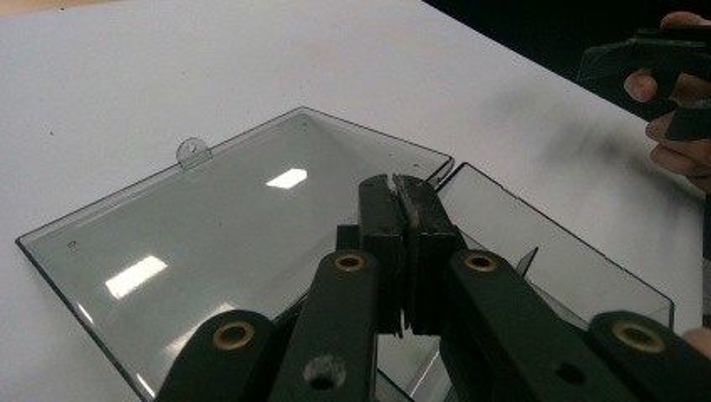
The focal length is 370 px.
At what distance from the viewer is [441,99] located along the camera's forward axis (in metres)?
0.342

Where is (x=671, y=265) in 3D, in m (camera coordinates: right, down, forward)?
(0.231, 0.047, 0.264)

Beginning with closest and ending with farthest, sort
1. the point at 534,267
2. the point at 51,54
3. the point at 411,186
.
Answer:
the point at 411,186 < the point at 534,267 < the point at 51,54

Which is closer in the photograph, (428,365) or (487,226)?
(428,365)

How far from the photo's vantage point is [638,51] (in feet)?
0.896

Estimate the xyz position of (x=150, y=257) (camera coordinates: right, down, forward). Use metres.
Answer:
(-0.099, 0.027, 0.175)

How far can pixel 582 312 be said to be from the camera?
220mm

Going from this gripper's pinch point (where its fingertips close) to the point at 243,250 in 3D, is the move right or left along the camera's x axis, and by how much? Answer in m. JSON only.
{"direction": "left", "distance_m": 0.068}

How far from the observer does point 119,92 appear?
243 mm

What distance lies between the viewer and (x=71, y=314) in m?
0.150

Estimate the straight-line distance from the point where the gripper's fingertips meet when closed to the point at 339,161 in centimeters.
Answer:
14.5

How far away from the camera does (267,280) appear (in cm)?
18.1

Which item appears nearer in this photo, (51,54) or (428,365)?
(428,365)

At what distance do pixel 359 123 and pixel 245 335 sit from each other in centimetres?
24.4

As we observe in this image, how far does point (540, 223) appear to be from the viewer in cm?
19.7

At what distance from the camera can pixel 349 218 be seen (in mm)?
220

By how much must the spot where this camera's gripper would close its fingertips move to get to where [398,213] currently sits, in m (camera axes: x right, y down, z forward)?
(0.001, 0.001, -0.018)

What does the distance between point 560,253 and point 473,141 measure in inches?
5.38

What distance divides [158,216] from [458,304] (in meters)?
0.172

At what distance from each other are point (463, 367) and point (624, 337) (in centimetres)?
2.8

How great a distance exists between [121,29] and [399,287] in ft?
1.086

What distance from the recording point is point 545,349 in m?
0.053

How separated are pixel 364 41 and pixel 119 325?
34.1 centimetres

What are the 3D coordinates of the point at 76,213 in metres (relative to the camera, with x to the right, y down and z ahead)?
(-0.139, 0.006, 0.180)

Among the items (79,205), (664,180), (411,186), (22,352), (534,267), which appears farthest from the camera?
(664,180)

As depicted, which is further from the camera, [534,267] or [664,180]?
[664,180]

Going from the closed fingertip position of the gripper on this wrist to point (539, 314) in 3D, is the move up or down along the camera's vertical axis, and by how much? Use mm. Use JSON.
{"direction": "down", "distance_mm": 17}
